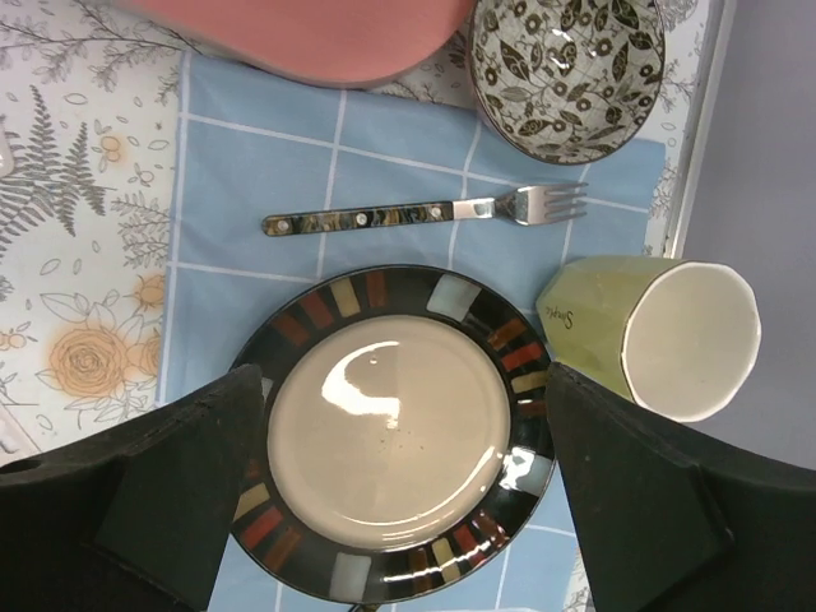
### need to line the fingers up with the dark-rimmed plate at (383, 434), which way, left or right?
left

### Is the fork positioned less than 10 cm from the arm's fingertips?
Nope

### Should the TCP slide left or right to align with the green cup?
right

### Forward distance along the gripper's axis, fingertips to the patterned bowl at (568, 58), in centimetres? Digits only.
24.1

### what's the forward distance to the dark-rimmed plate from the fingertips along the gripper's axis
Report lengths in centimetres. Digits only.
6.7

### Still short of the green cup after the jaws advance 3.8 cm straight ahead?
Yep

### Please check if the fingers are aligned to the patterned bowl within 4.4 cm.
Nope

